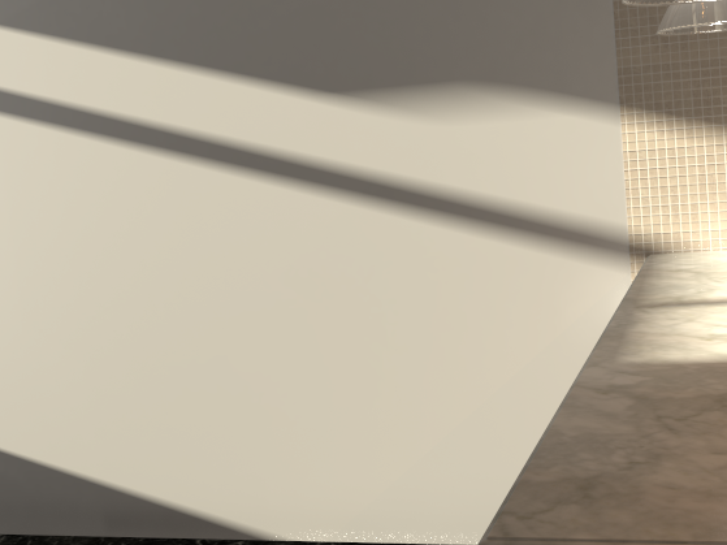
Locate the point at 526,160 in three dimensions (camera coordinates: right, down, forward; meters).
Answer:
(0.60, -0.41, 4.18)

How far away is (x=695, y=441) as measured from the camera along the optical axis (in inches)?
68.4

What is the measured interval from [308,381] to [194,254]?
0.69m

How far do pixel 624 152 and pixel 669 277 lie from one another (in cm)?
74

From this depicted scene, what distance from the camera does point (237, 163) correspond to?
454cm

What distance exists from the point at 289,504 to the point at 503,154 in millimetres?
1658

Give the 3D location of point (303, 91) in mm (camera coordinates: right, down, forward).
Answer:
(-230, -697, 4412)

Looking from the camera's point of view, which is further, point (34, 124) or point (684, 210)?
point (34, 124)

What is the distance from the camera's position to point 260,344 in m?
4.62

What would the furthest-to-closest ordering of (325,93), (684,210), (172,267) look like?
(172,267), (325,93), (684,210)

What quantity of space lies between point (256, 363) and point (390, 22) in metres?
1.45

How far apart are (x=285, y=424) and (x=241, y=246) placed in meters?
0.73

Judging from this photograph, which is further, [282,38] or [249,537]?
[249,537]

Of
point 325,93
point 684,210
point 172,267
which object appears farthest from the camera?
point 172,267

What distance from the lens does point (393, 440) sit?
4498 mm

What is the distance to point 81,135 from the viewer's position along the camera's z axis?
4738mm

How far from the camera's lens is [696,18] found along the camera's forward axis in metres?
2.93

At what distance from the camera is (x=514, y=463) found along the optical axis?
4357mm

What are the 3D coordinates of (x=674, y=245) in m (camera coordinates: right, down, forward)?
(1.11, -0.10, 4.06)

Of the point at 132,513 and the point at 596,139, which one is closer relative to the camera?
the point at 596,139

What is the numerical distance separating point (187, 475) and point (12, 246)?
1.22m

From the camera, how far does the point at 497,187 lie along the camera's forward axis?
423 centimetres

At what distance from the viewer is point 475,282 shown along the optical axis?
4307mm
